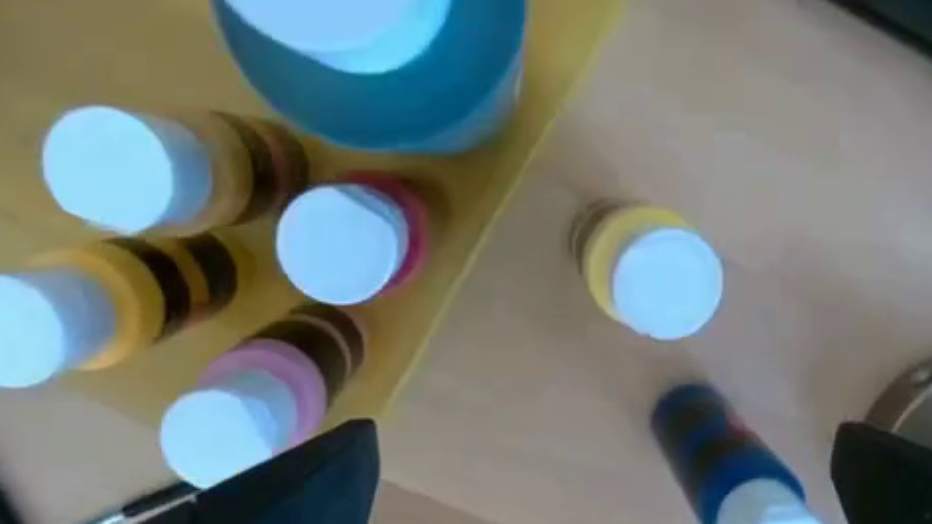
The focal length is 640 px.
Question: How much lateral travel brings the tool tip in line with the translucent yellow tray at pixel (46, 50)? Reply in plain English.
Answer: Around 186 millimeters to the left.

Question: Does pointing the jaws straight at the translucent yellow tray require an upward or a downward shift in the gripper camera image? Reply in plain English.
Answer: Shift up, then it points at the translucent yellow tray.

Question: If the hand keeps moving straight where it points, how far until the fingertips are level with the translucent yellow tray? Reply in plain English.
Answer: The translucent yellow tray is 144 millimeters ahead.

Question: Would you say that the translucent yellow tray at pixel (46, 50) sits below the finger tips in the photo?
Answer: No.

